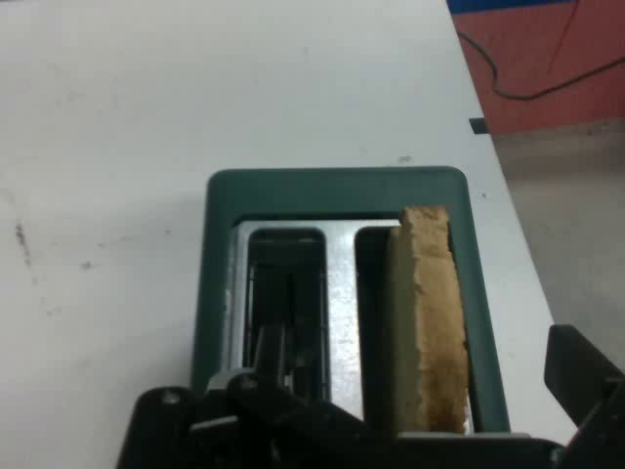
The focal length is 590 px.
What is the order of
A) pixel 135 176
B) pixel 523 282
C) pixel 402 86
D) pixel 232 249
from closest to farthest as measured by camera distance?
pixel 232 249
pixel 523 282
pixel 135 176
pixel 402 86

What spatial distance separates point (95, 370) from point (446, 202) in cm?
26.9

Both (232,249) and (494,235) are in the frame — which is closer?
(232,249)

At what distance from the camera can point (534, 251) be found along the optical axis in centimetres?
117.2

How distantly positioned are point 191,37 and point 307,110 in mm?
148

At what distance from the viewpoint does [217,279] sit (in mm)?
264

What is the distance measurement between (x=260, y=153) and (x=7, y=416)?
27.0 cm

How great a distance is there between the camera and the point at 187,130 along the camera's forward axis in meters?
0.52

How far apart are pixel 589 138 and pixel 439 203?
47.05 inches

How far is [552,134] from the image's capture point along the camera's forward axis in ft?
4.37

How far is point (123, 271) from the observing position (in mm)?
448

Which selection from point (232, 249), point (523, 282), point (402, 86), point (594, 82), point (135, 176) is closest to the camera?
point (232, 249)

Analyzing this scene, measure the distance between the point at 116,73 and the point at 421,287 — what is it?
1.469 ft

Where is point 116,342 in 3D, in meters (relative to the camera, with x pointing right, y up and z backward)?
(-0.138, -0.077, -0.419)

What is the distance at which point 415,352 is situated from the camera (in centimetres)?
19.8

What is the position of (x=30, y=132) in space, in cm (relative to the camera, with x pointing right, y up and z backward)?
(-24.6, 8.8, -51.9)

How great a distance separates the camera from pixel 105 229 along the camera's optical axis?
46.8 cm

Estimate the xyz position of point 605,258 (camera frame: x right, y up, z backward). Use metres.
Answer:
(0.571, -0.048, -1.163)

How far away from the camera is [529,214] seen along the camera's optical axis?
122.1cm

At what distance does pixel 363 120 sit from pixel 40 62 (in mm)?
312

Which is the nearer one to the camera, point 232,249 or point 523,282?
point 232,249

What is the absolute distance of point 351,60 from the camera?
56.4 cm
